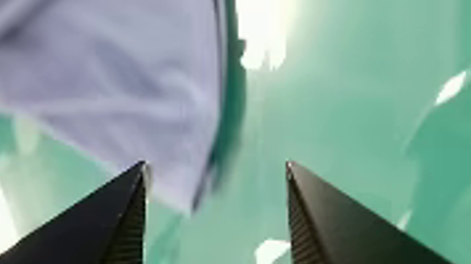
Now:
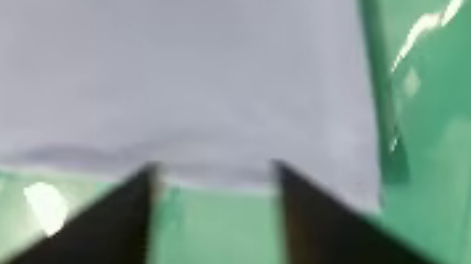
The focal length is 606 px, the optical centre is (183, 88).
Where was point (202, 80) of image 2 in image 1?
hidden
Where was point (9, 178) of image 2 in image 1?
hidden
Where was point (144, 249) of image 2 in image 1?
on the gripper
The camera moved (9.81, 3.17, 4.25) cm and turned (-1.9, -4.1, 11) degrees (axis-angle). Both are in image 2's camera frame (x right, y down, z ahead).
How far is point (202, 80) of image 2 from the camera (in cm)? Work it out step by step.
Same point in image 1: hidden, so can't triangulate
Depth ≈ 29.5 cm
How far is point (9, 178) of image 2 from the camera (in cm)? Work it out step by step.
Same point in image 1: hidden, so can't triangulate
Depth ≈ 40.1 cm
